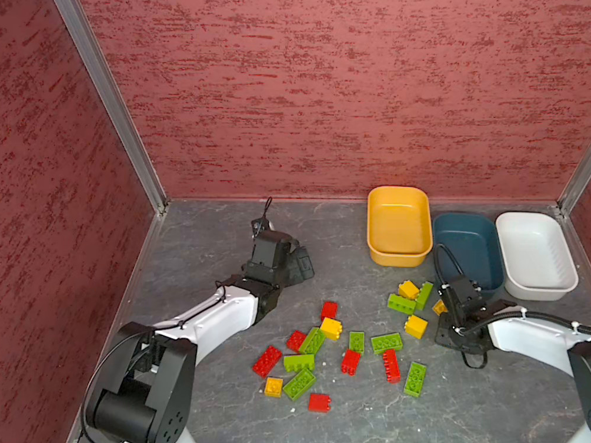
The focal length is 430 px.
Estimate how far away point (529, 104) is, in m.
1.028
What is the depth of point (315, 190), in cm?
125.3
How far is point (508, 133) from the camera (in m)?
1.093
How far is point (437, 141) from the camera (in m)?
1.101
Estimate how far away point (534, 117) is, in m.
1.056
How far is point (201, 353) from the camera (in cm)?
54.4
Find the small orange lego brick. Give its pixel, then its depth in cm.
(273, 387), 88.4 cm
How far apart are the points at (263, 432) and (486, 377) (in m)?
0.474
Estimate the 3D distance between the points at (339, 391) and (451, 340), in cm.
25.5
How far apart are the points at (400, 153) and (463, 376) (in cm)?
57.8
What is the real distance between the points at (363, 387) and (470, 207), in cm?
62.5
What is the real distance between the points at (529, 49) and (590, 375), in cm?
72.9
